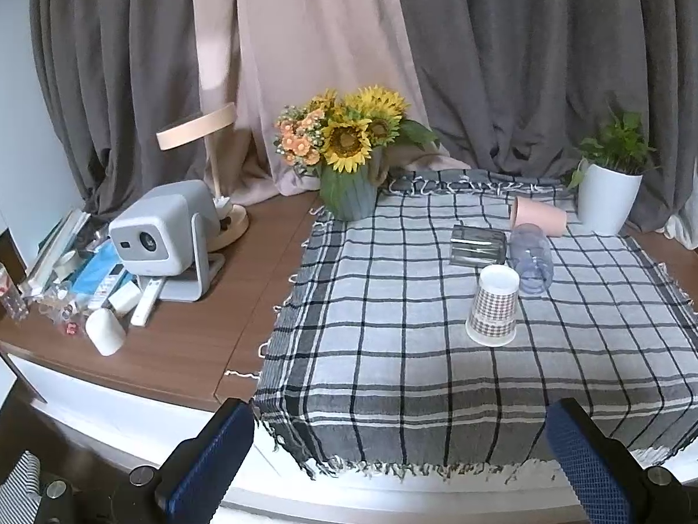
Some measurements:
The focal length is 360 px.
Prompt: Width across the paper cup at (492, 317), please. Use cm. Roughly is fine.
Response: I'd estimate 6 centimetres.

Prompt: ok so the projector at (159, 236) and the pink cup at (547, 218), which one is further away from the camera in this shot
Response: I think the pink cup.

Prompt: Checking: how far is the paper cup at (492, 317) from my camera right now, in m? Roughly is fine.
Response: It's 0.45 metres away.

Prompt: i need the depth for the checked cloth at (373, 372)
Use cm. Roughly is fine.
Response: Maybe 45 centimetres.

